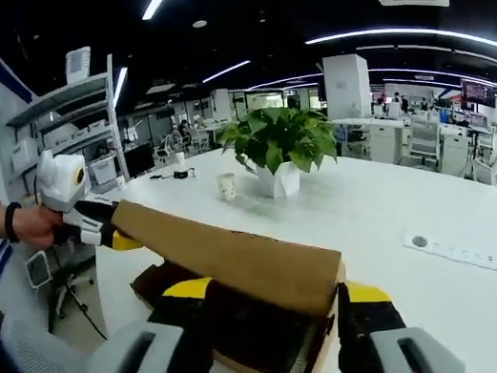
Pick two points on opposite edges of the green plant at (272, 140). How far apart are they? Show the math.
Physical size ≈ 35.3 cm
Endpoints: (220, 142), (334, 138)
Apparent size = √((334 − 220)² + (142 − 138)²) = 114 px
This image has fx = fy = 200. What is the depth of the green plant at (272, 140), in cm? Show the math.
Distance = focal length × physical size / apparent size = 200 × 35.3 / 114 = 61.9 cm
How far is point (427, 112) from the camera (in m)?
3.927
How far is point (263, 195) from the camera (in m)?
0.717
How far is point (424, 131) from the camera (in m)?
2.275
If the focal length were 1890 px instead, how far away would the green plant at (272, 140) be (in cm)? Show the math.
Distance = focal length × physical size / apparent size = 1890 × 35.3 / 114 = 585.2 cm
